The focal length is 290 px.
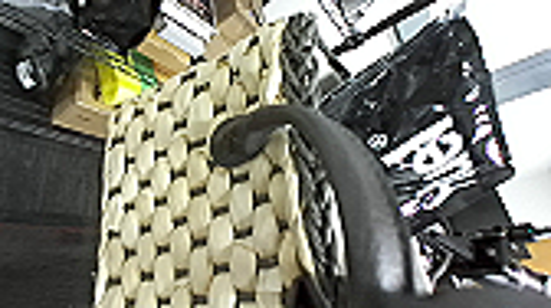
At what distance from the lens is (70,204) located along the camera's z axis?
33.11 inches

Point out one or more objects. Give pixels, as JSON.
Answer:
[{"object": "dark handle", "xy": [346, 181]}]
